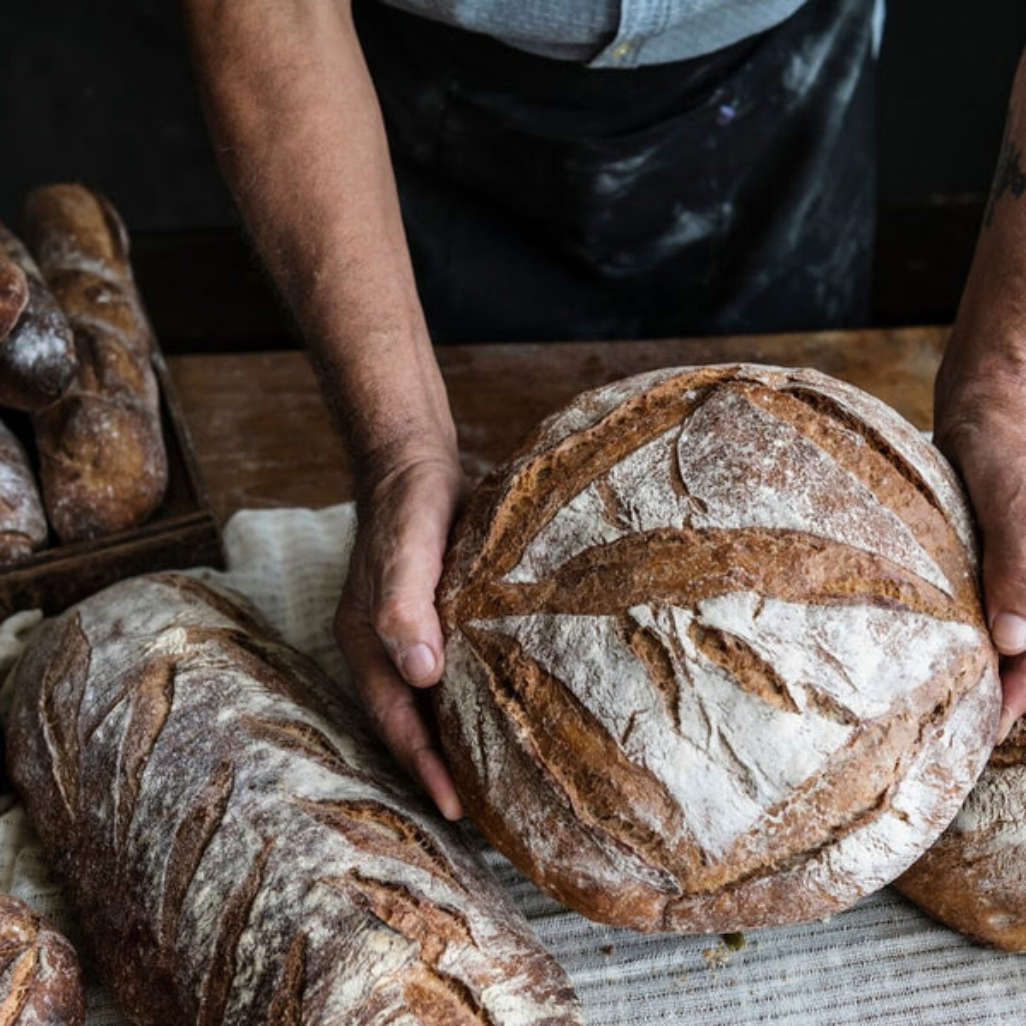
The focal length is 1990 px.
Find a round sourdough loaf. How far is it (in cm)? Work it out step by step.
Position in the image: (713, 648)
Endpoints: (590, 915), (837, 382)
Size in pixels = sqrt((837 - 590)**2 + (915 - 382)**2) = 587 px
Physical size ~ 28.0 cm
Distance from the camera = focal length * physical size / size in pixels = 1990 * 28.0 / 587 = 94.9 cm
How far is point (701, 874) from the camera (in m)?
0.931
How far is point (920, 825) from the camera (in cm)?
94.2
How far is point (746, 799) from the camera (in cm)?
92.1
